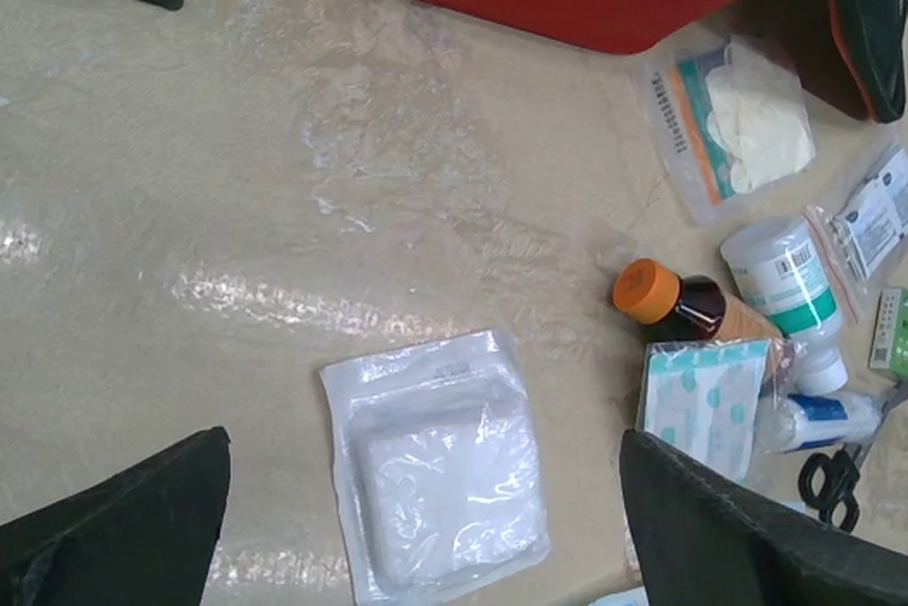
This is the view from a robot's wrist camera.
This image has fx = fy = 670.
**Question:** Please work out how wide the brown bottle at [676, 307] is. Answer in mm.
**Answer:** ~32 mm

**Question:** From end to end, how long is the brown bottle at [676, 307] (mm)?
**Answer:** ~81 mm

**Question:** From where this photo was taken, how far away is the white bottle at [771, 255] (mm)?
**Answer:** ~349 mm

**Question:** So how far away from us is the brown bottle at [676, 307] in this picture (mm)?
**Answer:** ~316 mm

